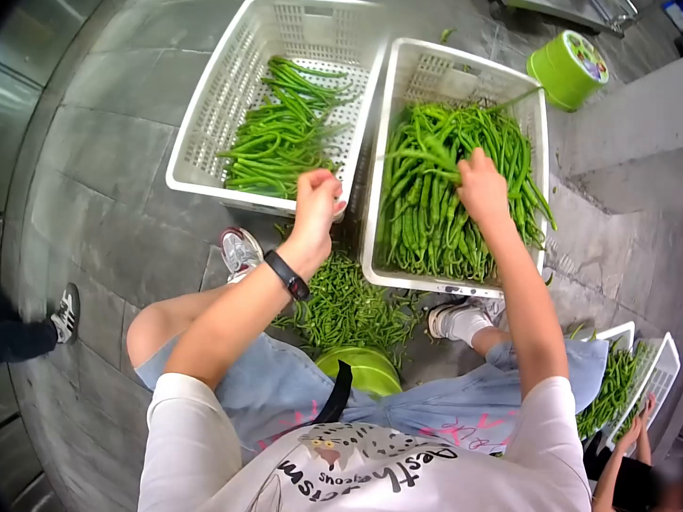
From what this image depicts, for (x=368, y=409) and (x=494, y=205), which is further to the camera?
(x=368, y=409)

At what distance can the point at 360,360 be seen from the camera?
687 mm

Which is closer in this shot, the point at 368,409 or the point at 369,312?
the point at 368,409

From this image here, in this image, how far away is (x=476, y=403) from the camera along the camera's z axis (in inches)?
16.52

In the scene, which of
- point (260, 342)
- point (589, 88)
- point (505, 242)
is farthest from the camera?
point (589, 88)

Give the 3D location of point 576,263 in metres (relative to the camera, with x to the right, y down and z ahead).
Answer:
(0.829, 0.023, 0.781)

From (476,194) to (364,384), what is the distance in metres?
0.453

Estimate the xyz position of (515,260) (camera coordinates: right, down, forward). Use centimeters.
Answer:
(23.7, 0.5, 34.6)

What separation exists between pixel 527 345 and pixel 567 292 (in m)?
0.754

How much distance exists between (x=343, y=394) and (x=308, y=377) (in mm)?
72

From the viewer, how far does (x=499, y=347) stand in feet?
1.722

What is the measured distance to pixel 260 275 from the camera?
312mm

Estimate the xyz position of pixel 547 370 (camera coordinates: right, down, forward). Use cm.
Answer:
(25.1, 14.4, 27.1)

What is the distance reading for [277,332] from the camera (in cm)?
80.0

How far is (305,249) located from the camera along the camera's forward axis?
1.060 feet

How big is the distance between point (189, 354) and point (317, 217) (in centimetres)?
21.4

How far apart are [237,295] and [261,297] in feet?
0.091

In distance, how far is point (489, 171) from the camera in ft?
1.250

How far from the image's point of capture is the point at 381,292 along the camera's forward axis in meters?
0.776

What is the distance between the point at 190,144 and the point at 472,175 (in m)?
0.561

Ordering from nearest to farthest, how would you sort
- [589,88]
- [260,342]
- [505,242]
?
[505,242]
[260,342]
[589,88]

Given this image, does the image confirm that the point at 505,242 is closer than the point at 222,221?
Yes

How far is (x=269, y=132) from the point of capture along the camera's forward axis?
2.214 feet
